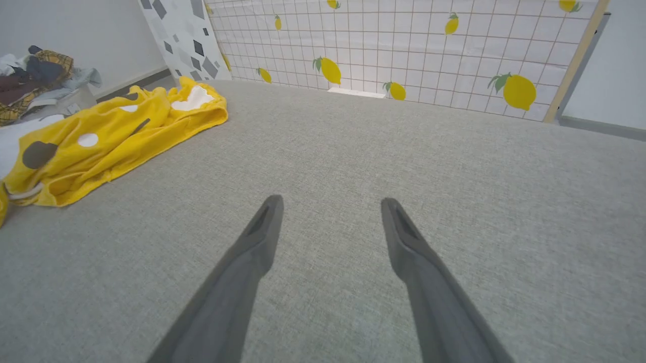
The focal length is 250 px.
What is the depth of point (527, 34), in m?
0.561
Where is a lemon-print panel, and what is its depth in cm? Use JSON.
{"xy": [454, 46], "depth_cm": 65.4}
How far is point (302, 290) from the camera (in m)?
0.145
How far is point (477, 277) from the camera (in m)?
0.139
